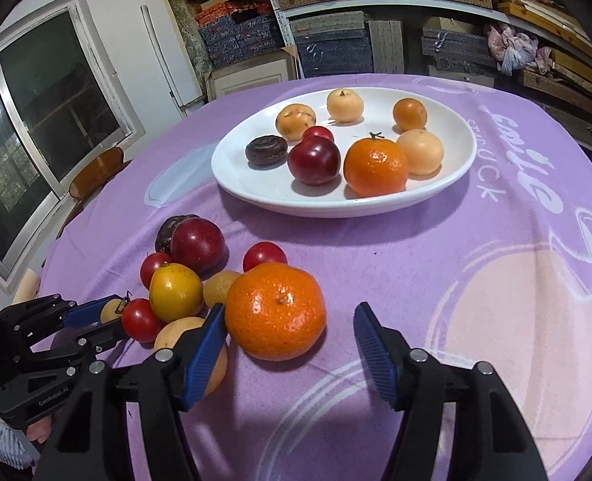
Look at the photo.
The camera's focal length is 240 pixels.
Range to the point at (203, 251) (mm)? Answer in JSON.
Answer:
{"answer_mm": 151}
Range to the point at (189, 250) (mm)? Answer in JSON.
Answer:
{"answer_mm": 149}
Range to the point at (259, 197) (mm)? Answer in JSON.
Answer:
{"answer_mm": 152}
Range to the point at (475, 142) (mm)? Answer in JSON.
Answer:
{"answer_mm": 149}
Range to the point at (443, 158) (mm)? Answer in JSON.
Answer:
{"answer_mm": 179}
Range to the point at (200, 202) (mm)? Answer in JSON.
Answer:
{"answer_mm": 235}
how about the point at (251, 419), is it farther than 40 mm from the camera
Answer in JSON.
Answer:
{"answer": true}
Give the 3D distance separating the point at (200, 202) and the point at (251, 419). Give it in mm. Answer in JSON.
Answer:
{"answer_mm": 203}
